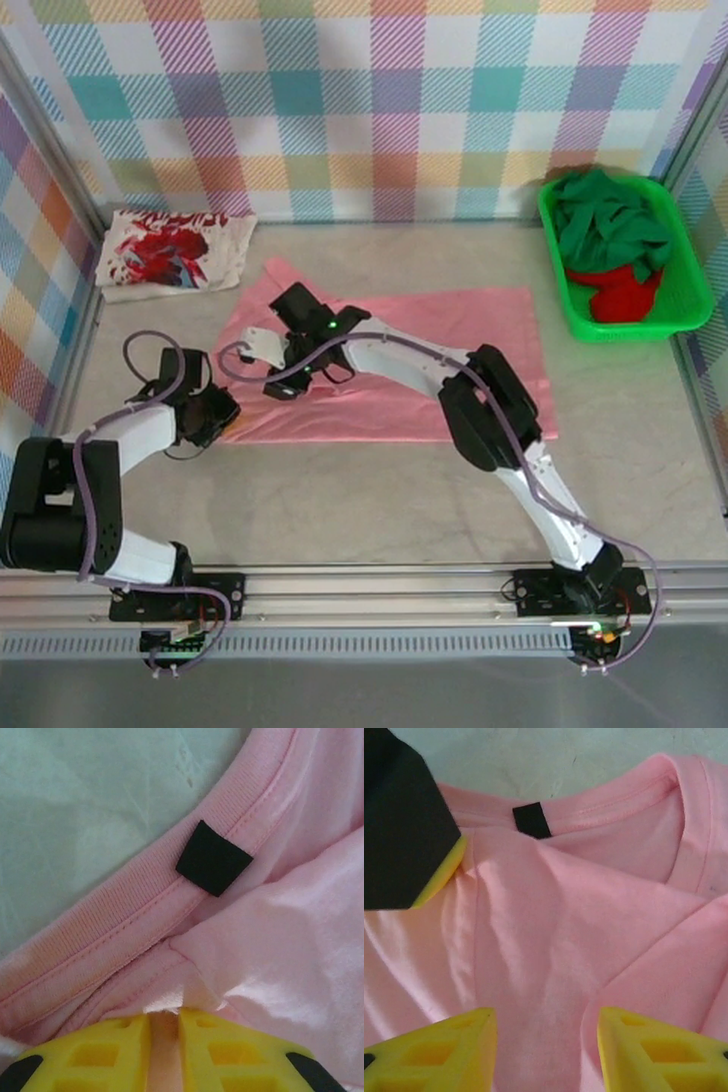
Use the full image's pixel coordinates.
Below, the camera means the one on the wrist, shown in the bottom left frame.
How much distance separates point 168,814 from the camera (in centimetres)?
8.2

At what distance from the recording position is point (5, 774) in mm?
61

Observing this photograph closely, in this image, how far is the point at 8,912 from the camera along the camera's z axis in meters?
0.07

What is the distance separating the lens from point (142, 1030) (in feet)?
0.25

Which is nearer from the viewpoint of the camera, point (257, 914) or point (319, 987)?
point (257, 914)

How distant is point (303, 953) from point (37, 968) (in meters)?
0.09

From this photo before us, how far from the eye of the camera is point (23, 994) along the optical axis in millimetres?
69

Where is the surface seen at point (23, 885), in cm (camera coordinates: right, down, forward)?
(-3.7, -0.6, 6.7)

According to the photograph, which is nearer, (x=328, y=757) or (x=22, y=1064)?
(x=22, y=1064)

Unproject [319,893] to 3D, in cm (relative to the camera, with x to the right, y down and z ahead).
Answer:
(4.9, -0.6, 11.0)

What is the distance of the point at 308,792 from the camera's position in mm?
104

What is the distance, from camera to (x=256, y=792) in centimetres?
9.1

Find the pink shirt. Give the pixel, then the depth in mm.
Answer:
(301, 932), 110 mm

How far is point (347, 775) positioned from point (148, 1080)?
0.12 metres

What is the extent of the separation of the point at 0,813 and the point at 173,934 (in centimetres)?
5.3

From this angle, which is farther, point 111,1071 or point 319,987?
point 319,987

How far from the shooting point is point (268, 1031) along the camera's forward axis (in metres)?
0.12
